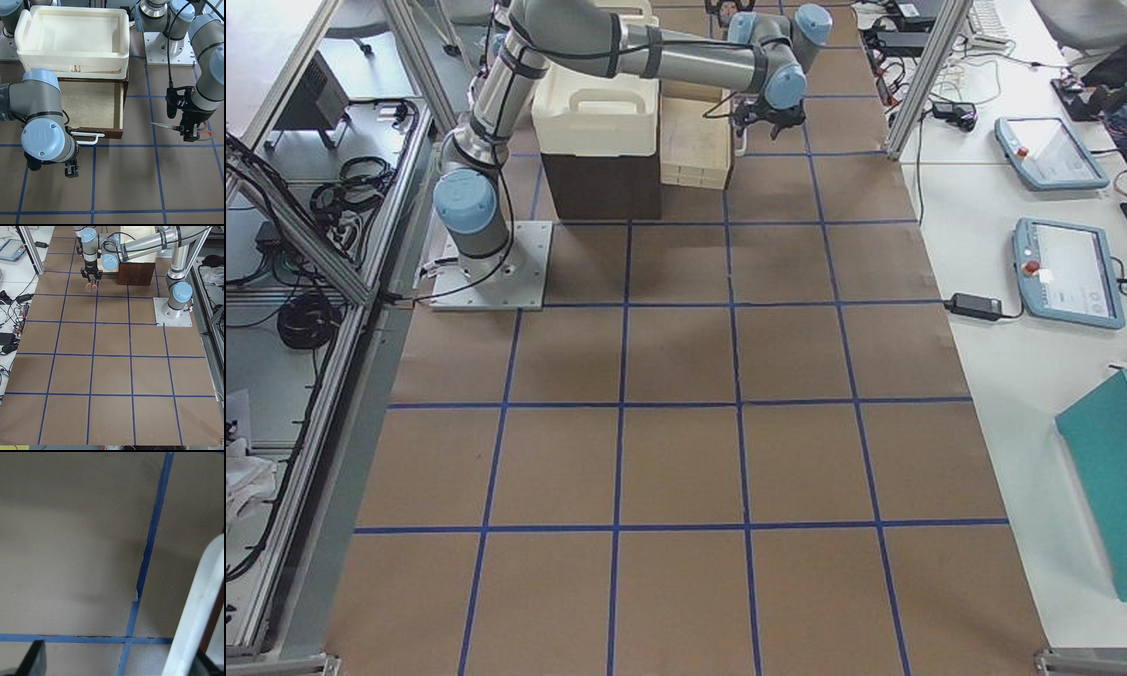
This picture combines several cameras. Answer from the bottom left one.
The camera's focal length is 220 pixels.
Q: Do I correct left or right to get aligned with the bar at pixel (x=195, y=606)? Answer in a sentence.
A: Measured against the claw, the bar at pixel (x=195, y=606) lies right.
